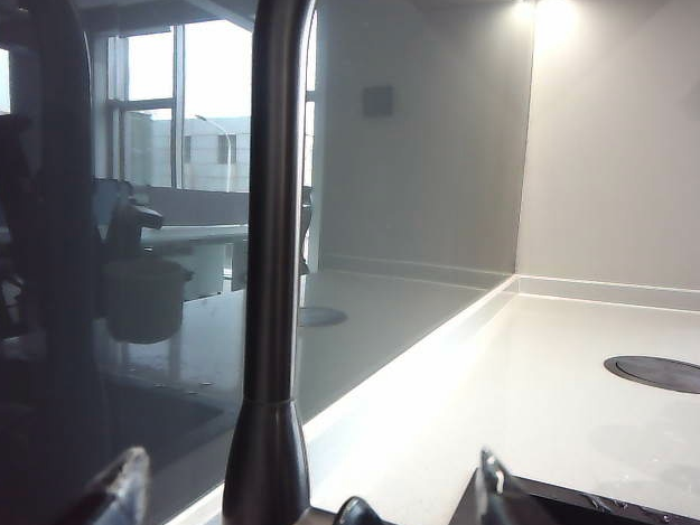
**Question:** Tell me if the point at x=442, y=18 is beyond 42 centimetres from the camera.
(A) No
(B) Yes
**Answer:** B

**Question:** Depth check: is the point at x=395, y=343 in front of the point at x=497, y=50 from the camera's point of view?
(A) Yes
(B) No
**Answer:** A

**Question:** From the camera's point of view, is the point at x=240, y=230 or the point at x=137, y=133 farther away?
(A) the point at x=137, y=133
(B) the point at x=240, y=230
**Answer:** B

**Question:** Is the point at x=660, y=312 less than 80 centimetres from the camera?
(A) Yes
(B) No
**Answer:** B

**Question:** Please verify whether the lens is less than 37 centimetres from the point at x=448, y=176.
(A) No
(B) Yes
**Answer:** A

